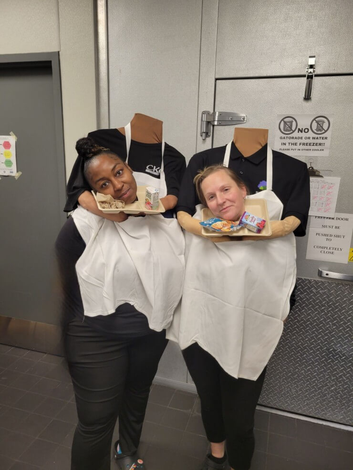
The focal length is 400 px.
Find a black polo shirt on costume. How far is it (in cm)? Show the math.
Pixel: (254, 179)
Opposite edges: (186, 169), (309, 187)
Size in the image = sqrt((309 - 186)^2 + (187 - 169)^2) = 124 px
Physical size ≈ 50.5 cm
Depth = focal length * physical size / size in the image = 400 * 50.5 / 124 = 162.9 cm
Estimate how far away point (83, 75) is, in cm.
231.3
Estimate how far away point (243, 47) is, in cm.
208.0
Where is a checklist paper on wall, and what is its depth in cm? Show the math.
Pixel: (324, 195)
Opposite edges: (320, 215), (326, 176)
Size in the image = sqrt((326 - 320)^2 + (215 - 176)^2) = 39 px
Physical size ≈ 20.7 cm
Depth = focal length * physical size / size in the image = 400 * 20.7 / 39 = 212.3 cm
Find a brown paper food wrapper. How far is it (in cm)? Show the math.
Pixel: (109, 202)
Opposite edges: (96, 195), (124, 206)
Size in the image = sqrt((124 - 96)^2 + (206 - 195)^2) = 30 px
Physical size ≈ 10.8 cm
Depth = focal length * physical size / size in the image = 400 * 10.8 / 30 = 144.0 cm
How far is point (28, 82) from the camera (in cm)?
259.1
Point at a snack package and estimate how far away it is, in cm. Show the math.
Pixel: (220, 225)
Opposite edges: (200, 223), (241, 227)
Size in the image = sqrt((241 - 200)^2 + (227 - 223)^2) = 41 px
Physical size ≈ 14.8 cm
Depth = focal length * physical size / size in the image = 400 * 14.8 / 41 = 144.4 cm
